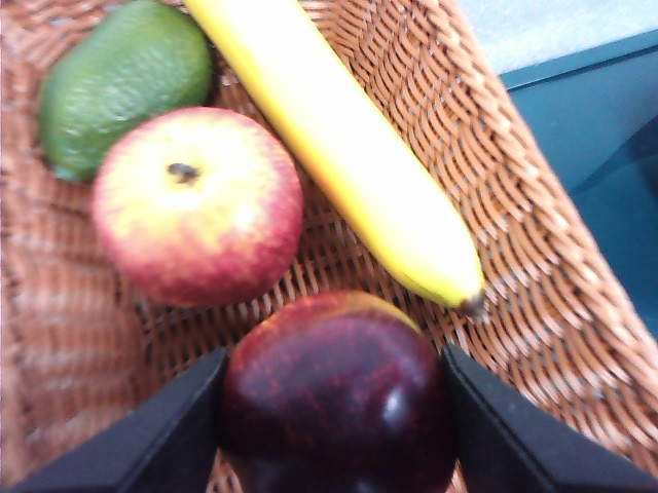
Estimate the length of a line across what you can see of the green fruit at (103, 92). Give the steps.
Physical size ≈ 7.6 cm
Edge pixels: (38, 136), (199, 29)
Apparent size = sqrt((199 - 38)^2 + (136 - 29)^2) = 193 px
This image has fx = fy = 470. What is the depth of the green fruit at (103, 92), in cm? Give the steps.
Depth = focal length * physical size / apparent size = 470 * 7.6 / 193 = 18.5 cm
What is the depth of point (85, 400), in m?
0.158
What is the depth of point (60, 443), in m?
0.143
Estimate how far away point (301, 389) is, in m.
0.097
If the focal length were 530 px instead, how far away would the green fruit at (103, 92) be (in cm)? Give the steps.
Depth = focal length * physical size / apparent size = 530 * 7.6 / 193 = 20.9 cm
